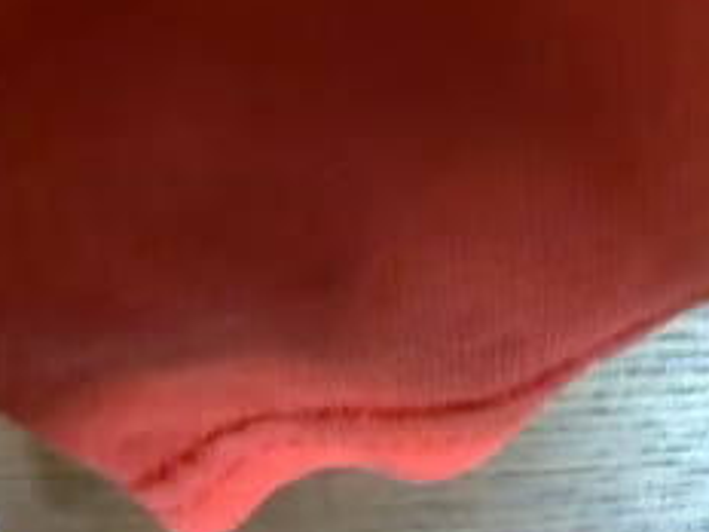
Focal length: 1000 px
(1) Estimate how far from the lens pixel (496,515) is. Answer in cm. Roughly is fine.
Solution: 12 centimeters.
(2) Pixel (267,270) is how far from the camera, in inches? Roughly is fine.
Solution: 3 inches.
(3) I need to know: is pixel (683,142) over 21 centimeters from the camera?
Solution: No.
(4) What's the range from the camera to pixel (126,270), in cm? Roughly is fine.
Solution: 9 centimeters.
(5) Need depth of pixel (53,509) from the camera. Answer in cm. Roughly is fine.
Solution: 11 centimeters.
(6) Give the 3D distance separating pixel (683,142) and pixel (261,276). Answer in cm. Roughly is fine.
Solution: 4 centimeters.
